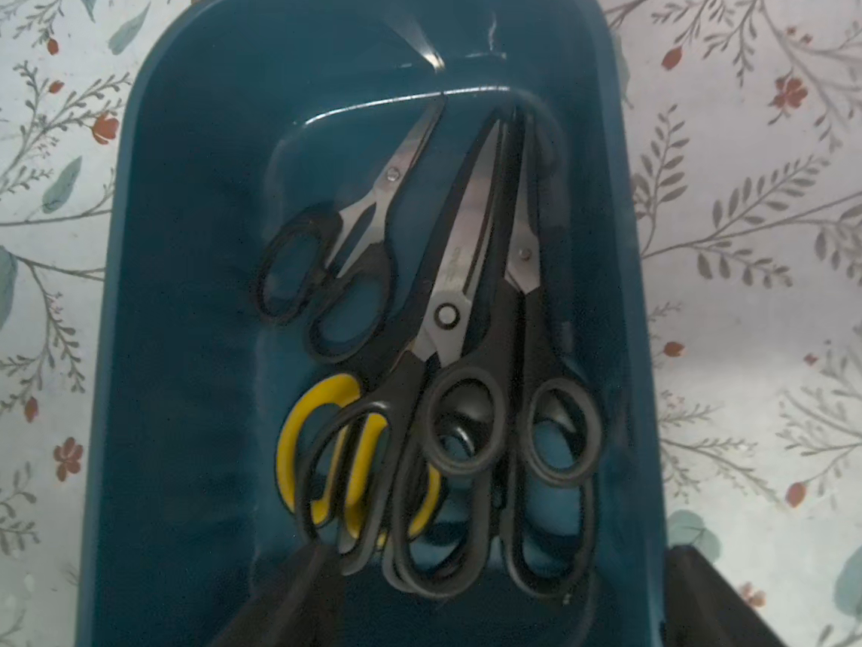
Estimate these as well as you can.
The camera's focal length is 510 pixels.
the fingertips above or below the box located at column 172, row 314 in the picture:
below
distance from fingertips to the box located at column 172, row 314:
6.2 in
